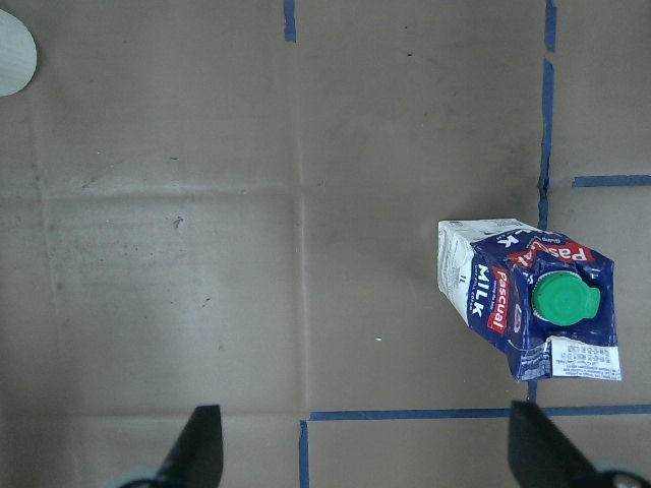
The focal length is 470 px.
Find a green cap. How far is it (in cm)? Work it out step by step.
Location: (564, 300)
Edge pixels: (536, 284), (595, 314)
Size in pixels = √((595 - 536)² + (314 - 284)²) = 66 px
Physical size ≈ 3.8 cm
Depth = focal length · physical size / size in pixels = 470 · 3.8 / 66 = 27.1 cm
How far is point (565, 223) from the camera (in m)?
0.454
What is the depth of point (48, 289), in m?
0.471
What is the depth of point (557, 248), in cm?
30.0
